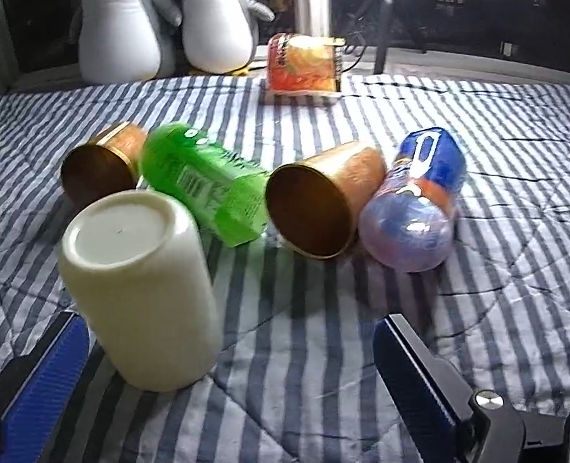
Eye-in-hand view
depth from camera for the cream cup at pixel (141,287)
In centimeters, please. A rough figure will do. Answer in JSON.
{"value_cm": 16}

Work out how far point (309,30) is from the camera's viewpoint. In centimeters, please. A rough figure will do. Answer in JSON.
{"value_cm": 63}

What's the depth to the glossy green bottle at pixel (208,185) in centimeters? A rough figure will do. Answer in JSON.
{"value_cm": 28}

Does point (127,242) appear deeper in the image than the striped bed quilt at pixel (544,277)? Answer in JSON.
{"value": false}

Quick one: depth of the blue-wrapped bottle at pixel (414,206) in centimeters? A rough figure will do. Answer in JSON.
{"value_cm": 25}

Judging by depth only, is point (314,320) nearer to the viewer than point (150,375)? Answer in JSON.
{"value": false}

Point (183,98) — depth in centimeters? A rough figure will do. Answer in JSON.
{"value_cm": 53}

